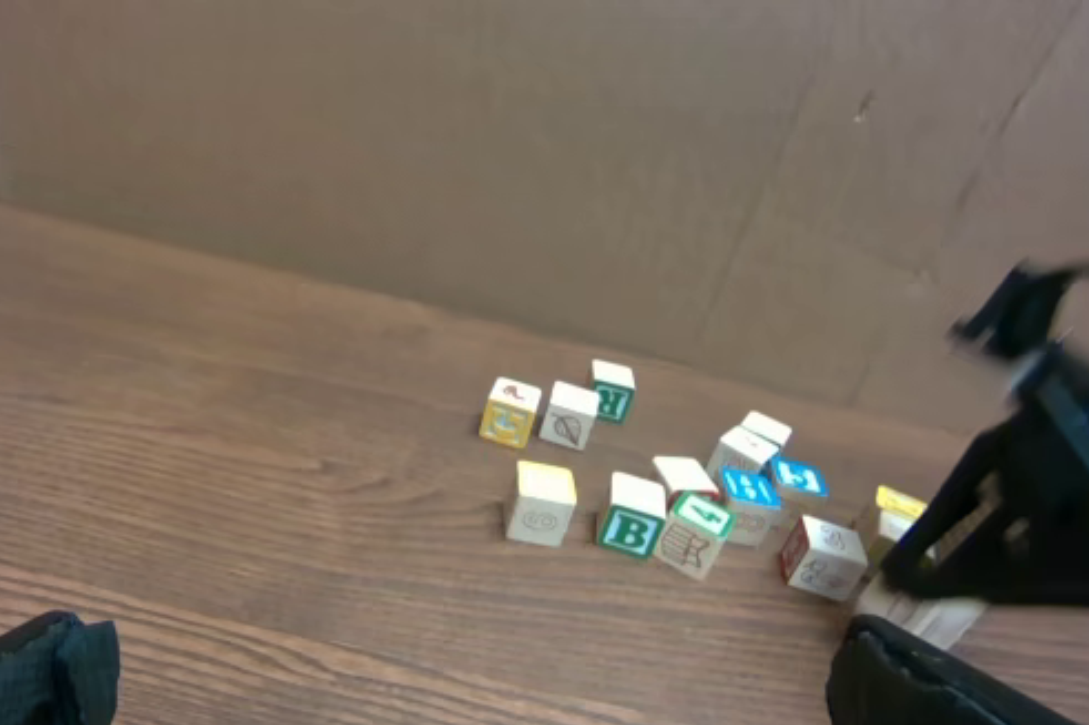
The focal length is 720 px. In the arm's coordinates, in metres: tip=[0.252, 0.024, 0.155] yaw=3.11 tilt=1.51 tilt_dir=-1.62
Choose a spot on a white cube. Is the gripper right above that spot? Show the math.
White cube: at (821, 557)
Where the gripper would land: below the image
Error right in the image ≈ 0.234 m
Error up in the image ≈ 0.223 m
Image right, in the arm's axes = (cos(yaw), sin(yaw)) = (cos(3.11), sin(3.11)) = (-1.000, 0.032)
Image up, in the arm's axes = (-sin(yaw), cos(yaw)) = (-0.032, -1.000)
Move = error right * image right + error up * image up = 0.234 * (-1.000, 0.032) + 0.223 * (-0.032, -1.000) = (-0.241, -0.216) m
Target = tip + move = (0.252, 0.024) + (-0.241, -0.216) = (0.011, -0.192) m
Distance to move = sqrt((-0.241)^2 + (-0.216)^2) = 0.324 m
Lined up (within 0.02 m)? 0.324 >= 0.02, so no
